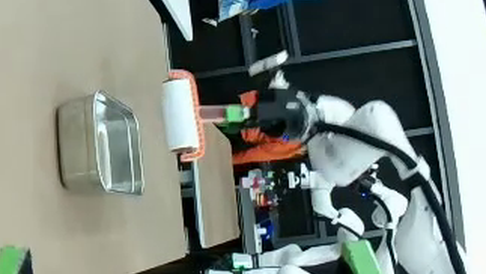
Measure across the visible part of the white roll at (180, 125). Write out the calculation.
True size ≈ 10.7 cm
Opposite edges: (176, 79), (183, 151)
Apparent size = √((183 − 176)² + (151 − 79)²) = 72 px
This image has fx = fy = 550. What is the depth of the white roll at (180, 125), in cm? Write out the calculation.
Distance = focal length × true size / apparent size = 550 × 10.7 / 72 = 81.7 cm
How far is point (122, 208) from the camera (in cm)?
85.3
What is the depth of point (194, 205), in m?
2.016
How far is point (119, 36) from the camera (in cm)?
97.7
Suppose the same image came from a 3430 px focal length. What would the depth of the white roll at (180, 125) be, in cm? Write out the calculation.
Distance = focal length × true size / apparent size = 3430 × 10.7 / 72 = 509.7 cm
